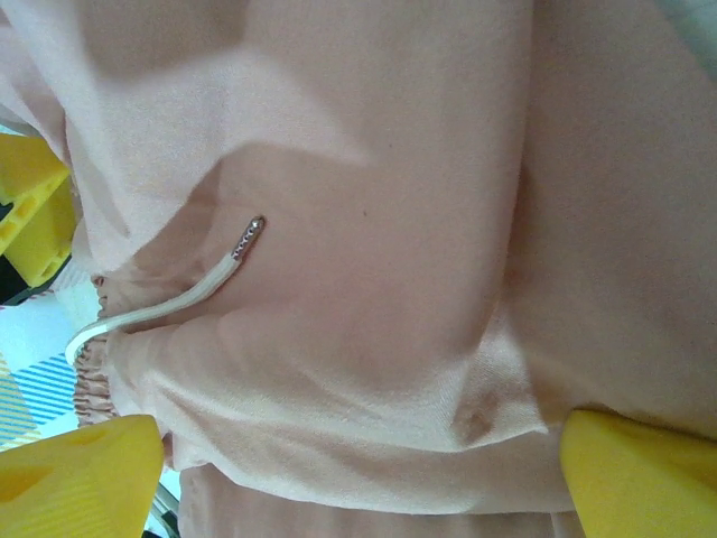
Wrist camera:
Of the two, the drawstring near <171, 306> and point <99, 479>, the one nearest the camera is point <99, 479>.
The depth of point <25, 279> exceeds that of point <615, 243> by 15 cm.
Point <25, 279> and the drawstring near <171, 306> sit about 14 cm from each other.
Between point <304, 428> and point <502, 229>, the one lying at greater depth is point <304, 428>.
